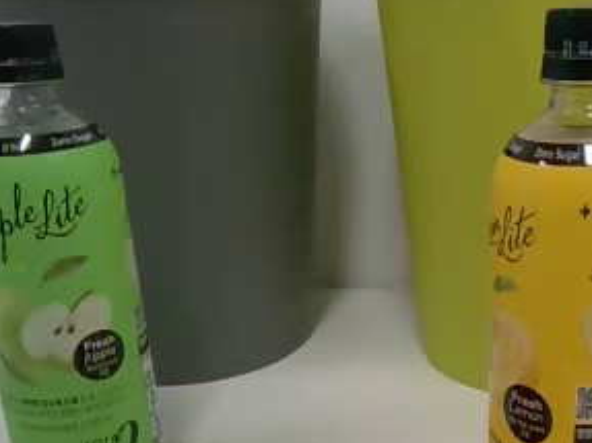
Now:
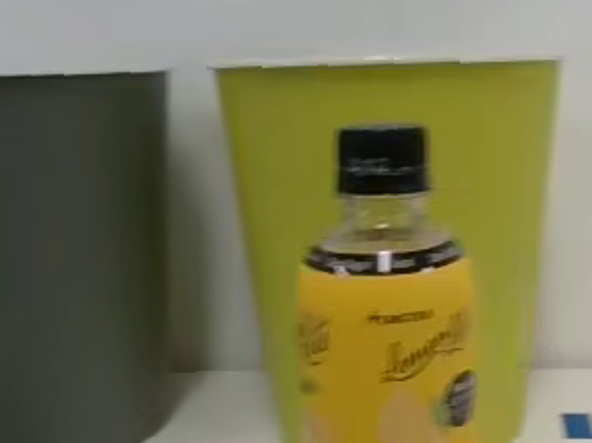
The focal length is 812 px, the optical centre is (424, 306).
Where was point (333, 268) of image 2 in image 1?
[537, 158]
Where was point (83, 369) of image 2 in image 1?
[239, 279]
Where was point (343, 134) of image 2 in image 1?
[550, 15]
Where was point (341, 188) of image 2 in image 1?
[544, 74]
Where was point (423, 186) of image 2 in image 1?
out of view
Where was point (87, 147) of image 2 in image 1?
[248, 53]
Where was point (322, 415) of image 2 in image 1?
[519, 315]
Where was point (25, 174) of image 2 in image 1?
[190, 79]
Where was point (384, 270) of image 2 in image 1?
[591, 163]
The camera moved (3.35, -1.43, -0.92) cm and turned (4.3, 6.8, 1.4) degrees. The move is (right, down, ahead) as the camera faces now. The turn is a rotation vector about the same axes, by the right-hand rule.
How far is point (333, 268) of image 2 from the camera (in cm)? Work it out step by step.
In image 1: (537, 158)
Lens distortion: small
With the camera's turn undone = (537, 158) rotated by (-4.3, -6.8, -1.4) degrees = (436, 220)
Shift in x = 436 - 333 = 103 px
Pixels from centre = 436 - 424 = 12 px
Depth = (focal length · move right - pixels from centre · move ahead) / shift = (812 · 3.35 - 12 · (-0.92)) / 103 = (2720.2 - (-11.04)) / 103 = 2731.24 / 103 = 26.5 cm
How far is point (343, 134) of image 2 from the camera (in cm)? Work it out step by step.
In image 1: (550, 15)
Lens distortion: small
With the camera's turn undone = (550, 15) rotated by (-4.3, -6.8, -1.4) degrees = (445, 83)
Shift in x = 445 - 343 = 102 px
Pixels from centre = 445 - 424 = 21 px
Depth = (focal length · move right - pixels from centre · move ahead) / shift = (812 · 3.35 - 21 · (-0.92)) / 102 = (2720.2 - (-19.32)) / 102 = 2739.52 / 102 = 26.9 cm
